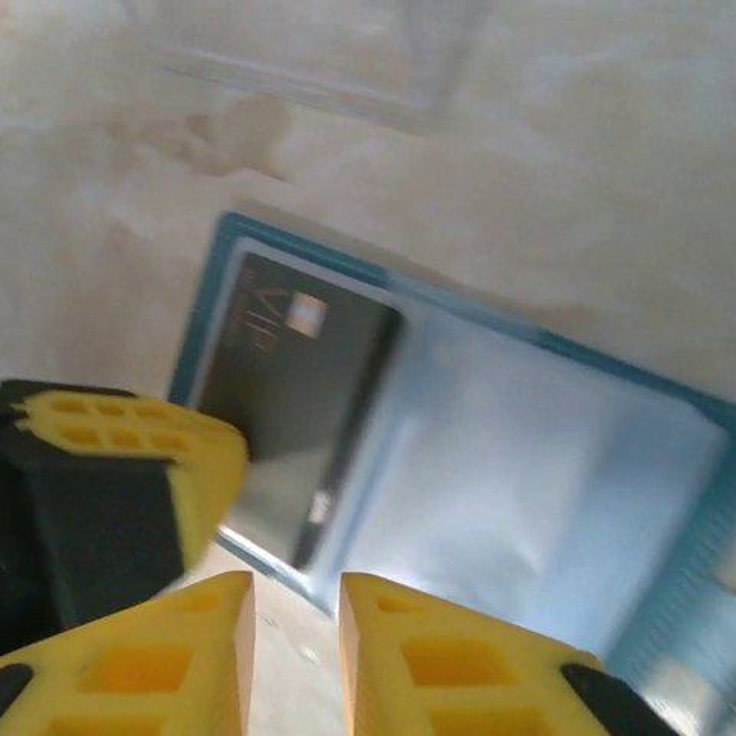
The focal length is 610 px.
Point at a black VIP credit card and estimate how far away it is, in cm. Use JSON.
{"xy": [302, 351], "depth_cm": 17.9}
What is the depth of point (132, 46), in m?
0.214
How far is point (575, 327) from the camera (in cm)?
15.5
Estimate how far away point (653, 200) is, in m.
0.146
